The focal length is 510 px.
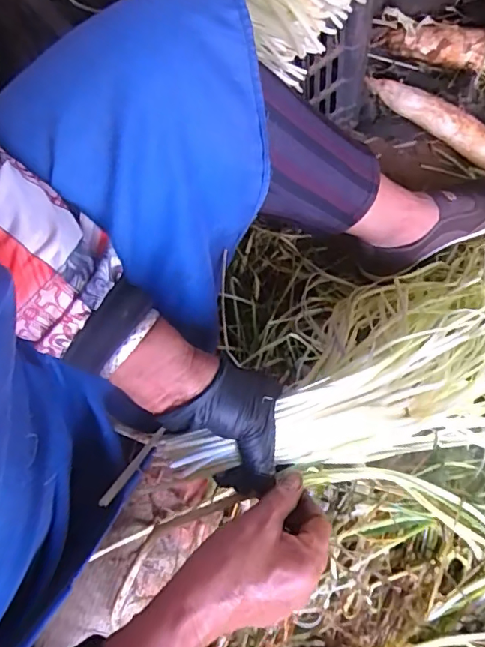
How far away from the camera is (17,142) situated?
38.0cm

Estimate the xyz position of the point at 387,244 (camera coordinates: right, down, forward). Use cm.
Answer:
(18.8, -10.2, 63.7)

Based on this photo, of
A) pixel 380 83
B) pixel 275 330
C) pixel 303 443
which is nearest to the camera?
pixel 303 443

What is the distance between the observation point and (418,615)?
52.2 centimetres

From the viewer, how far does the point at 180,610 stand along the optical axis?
1.051ft

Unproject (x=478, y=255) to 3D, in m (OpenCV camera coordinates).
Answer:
(0.335, -0.097, 0.693)

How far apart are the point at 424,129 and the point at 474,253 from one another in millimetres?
210

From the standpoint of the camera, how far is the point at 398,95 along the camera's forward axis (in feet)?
2.445

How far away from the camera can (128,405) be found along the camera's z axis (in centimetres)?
45.8

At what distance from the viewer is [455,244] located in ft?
2.303

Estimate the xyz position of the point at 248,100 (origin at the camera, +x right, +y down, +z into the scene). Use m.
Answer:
(0.006, -0.180, 0.405)

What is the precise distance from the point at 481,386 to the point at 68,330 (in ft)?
1.339

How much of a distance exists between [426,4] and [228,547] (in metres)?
0.836

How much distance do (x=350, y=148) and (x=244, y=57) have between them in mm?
174

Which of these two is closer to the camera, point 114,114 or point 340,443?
point 114,114

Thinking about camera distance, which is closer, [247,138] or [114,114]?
[114,114]

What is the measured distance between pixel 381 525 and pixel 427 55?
696 millimetres

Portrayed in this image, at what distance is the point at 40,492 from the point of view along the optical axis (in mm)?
342

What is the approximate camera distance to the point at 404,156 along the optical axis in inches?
30.78

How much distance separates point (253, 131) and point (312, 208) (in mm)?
133

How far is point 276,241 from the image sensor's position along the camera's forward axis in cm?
72.6

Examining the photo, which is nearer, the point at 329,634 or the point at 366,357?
the point at 366,357

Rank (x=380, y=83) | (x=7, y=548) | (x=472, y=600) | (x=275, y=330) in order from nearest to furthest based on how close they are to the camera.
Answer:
(x=7, y=548), (x=472, y=600), (x=275, y=330), (x=380, y=83)
